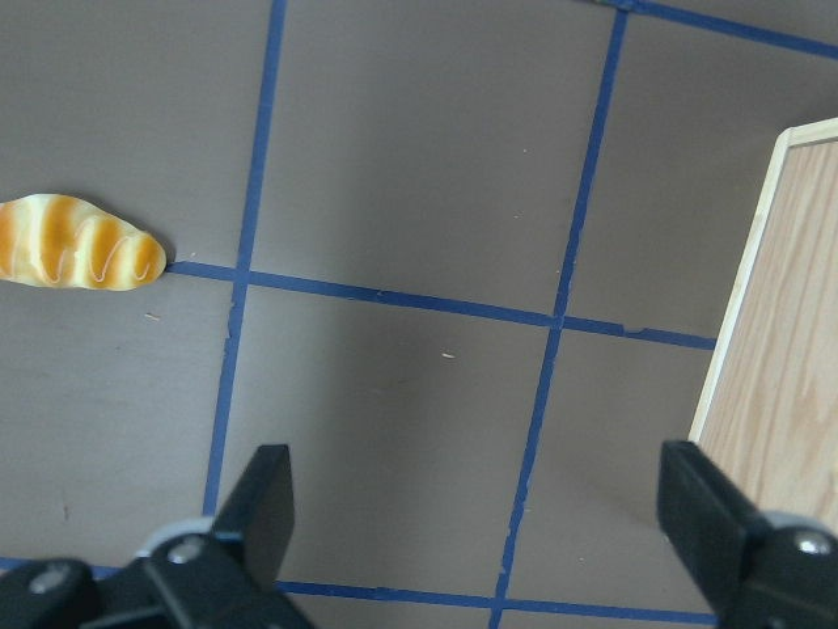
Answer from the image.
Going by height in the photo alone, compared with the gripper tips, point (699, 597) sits lower.
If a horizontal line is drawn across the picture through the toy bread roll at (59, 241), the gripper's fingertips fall below it.
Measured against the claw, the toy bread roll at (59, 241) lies left.
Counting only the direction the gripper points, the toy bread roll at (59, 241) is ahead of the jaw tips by 24 cm.
